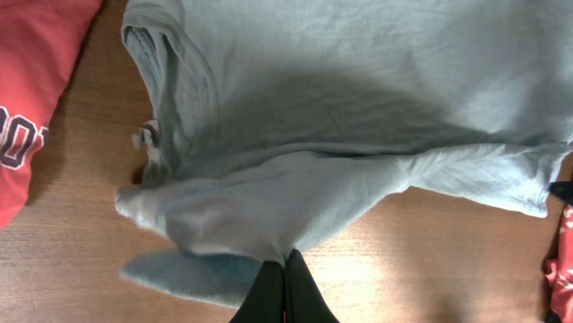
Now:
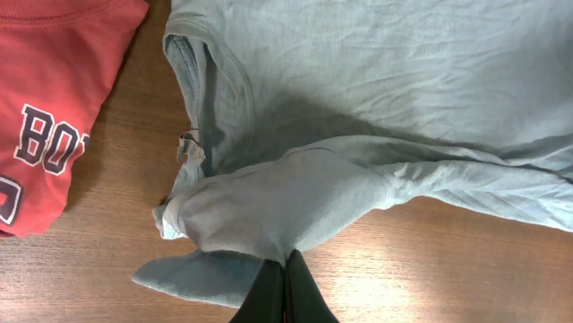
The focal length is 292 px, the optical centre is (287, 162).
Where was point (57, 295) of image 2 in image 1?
[24, 288]
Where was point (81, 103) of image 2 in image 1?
[37, 96]
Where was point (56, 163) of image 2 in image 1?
[14, 157]
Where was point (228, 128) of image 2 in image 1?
[191, 118]
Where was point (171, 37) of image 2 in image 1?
[130, 28]
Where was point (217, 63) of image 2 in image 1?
[178, 54]
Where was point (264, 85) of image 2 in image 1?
[226, 76]
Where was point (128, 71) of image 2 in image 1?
[86, 62]
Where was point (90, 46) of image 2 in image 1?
[43, 37]
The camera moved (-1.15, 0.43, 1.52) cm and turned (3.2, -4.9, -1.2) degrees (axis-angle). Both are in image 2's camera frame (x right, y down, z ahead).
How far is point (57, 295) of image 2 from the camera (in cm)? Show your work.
In image 1: (24, 288)
Lens distortion: small
Corrected for the turn = (24, 288) rotated by (-3.2, 4.9, 1.2) degrees = (58, 293)
Disparity in y = 293 - 295 = -2 px, too small to triangulate
Estimated depth ≈ 27.5 cm
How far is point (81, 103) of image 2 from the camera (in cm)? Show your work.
In image 1: (37, 96)
Lens distortion: small
Corrected for the turn = (37, 96) rotated by (-3.2, 4.9, 1.2) degrees = (81, 112)
Disparity in y = 112 - 103 = 9 px, too small to triangulate
Estimated depth ≈ 23.3 cm
